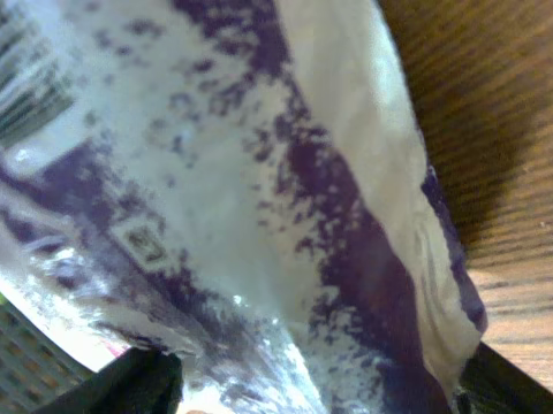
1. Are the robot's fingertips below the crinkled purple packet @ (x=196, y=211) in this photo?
Yes.
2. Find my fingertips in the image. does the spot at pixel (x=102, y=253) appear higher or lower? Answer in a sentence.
In the image, the spot at pixel (x=102, y=253) appears higher than the fingertips.
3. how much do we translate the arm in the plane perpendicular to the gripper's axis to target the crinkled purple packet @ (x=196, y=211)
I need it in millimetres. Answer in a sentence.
To line the gripper up with the crinkled purple packet @ (x=196, y=211), it should move 16 mm to the left and 48 mm up.
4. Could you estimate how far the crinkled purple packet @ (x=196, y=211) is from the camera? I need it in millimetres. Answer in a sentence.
Looking through the camera, the crinkled purple packet @ (x=196, y=211) is about 55 mm away.
